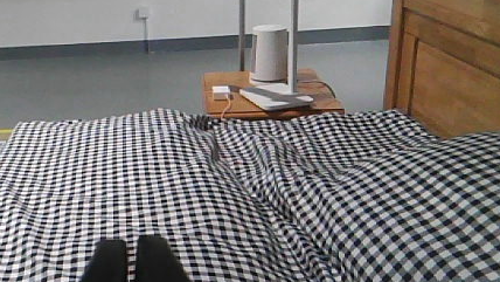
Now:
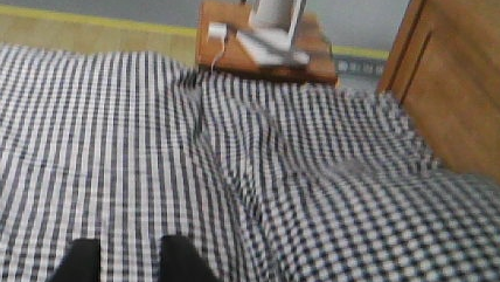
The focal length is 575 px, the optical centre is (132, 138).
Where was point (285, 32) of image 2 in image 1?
[285, 83]
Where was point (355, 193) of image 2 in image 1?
[378, 167]
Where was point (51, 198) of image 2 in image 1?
[82, 219]
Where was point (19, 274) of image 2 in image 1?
[58, 276]
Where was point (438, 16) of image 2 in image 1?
[419, 21]
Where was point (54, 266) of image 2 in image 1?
[89, 264]
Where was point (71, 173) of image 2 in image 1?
[98, 199]
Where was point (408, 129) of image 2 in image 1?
[420, 131]
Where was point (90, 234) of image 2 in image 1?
[122, 238]
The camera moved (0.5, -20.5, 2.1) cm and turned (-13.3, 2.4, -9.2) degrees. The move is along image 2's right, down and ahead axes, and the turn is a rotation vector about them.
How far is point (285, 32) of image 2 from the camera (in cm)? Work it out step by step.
Match in image 1: (285, 83)
Lens distortion: small
Without the rotation = (285, 83) rotated by (13.3, -2.4, 9.2) degrees = (284, -31)
Shift in y = -31 - 32 = -63 px
Pixels from centre = -31 - 138 = -169 px
Depth = (focal length × move down - pixels from centre × move ahead) / shift = (575 × (-20.5) - (-169) × 2.1) / (-63) = (-11787.5 - (-354.9)) / (-63) = -11432.6 / (-63) = 181.5 cm
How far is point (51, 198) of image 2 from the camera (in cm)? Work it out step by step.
Match in image 1: (82, 219)
Lens distortion: small
Without the rotation = (82, 219) rotated by (13.3, -2.4, 9.2) degrees = (56, 74)
Shift in y = 74 - 198 = -124 px
Pixels from centre = 74 - 138 = -64 px
Depth = (focal length × move down - pixels from centre × move ahead) / shift = (575 × (-20.5) - (-64) × 2.1) / (-124) = (-11787.5 - (-134.4)) / (-124) = -11653.1 / (-124) = 94.0 cm
